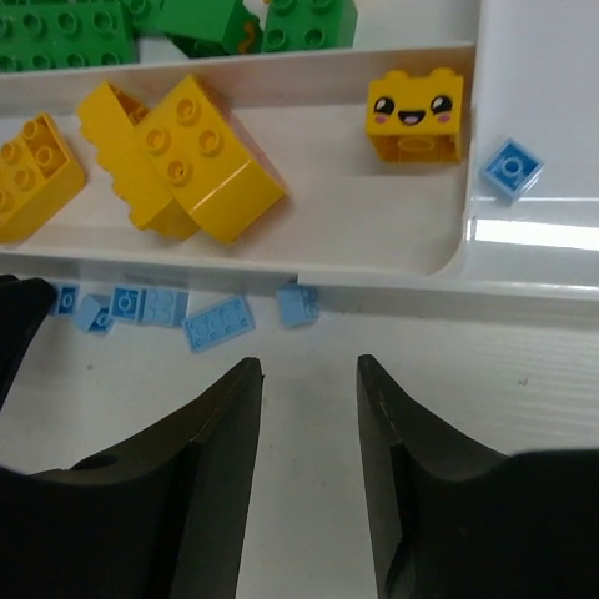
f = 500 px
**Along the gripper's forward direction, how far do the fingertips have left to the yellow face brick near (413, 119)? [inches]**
2.7 in

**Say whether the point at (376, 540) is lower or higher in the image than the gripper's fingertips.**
Lower

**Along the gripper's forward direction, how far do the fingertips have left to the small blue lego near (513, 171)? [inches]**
2.8 in

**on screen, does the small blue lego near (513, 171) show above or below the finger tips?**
Above

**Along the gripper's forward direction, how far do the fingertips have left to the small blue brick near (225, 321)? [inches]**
2.0 in

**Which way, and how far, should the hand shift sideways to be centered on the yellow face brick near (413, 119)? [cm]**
3.5 cm right

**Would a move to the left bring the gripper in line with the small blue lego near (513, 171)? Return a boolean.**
False

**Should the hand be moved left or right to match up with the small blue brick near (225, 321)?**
Left

